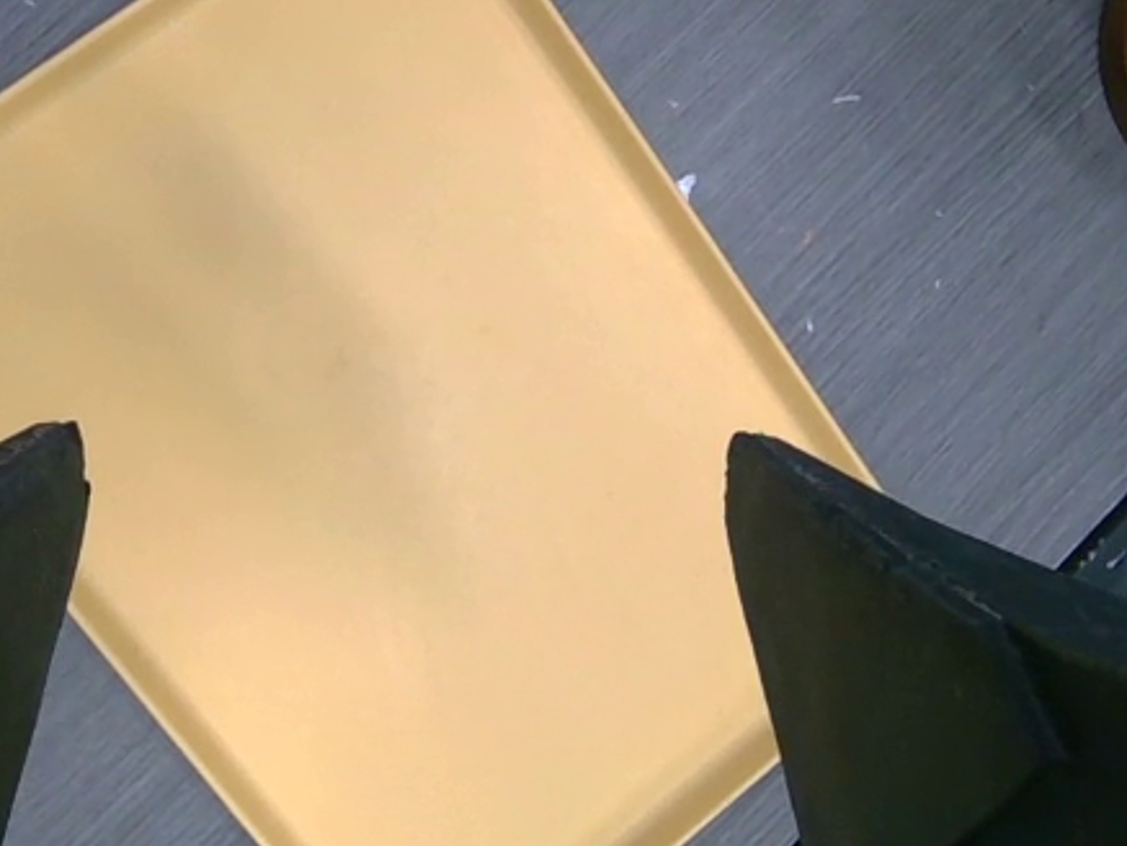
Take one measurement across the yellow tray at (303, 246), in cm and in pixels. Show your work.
Physical span ≈ 22.3 cm
Edge pixels: (96, 642), (699, 230)
Span in pixels = √((699 - 96)² + (642 - 230)²) = 730 px
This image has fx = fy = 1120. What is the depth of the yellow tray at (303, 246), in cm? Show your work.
Distance from the camera = focal length · physical span / span in pixels = 1120 · 22.3 / 730 = 34.2 cm
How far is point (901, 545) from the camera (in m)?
0.100
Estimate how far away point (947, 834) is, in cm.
8.7
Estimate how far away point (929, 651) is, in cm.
9.0
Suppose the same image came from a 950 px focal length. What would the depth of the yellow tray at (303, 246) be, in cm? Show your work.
Distance from the camera = focal length · physical span / span in pixels = 950 · 22.3 / 730 = 29.0 cm
